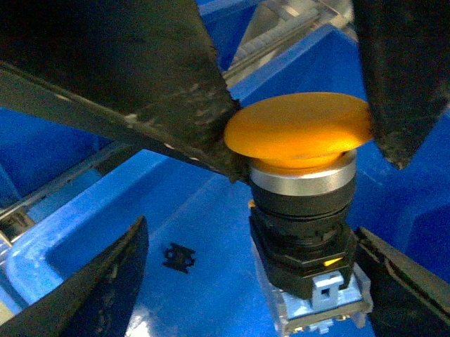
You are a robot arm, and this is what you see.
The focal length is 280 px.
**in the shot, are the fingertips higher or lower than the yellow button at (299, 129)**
Lower.

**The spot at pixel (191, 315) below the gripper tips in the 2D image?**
Yes.

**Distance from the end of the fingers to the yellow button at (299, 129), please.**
Around 51 millimetres.

